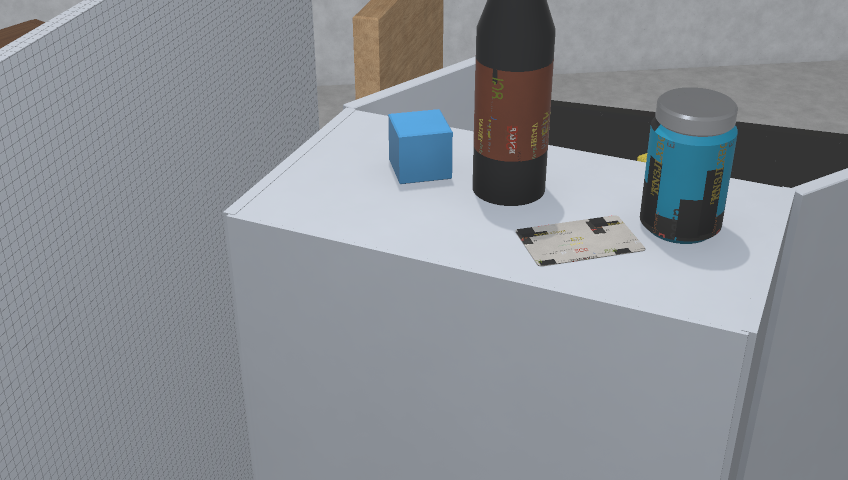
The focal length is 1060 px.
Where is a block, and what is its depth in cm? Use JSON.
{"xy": [420, 146], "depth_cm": 87.0}
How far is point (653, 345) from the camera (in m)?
0.739
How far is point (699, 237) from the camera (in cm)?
79.5
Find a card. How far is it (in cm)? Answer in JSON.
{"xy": [579, 240], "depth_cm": 80.7}
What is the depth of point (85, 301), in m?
1.205
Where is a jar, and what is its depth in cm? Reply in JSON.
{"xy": [689, 165], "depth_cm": 76.3}
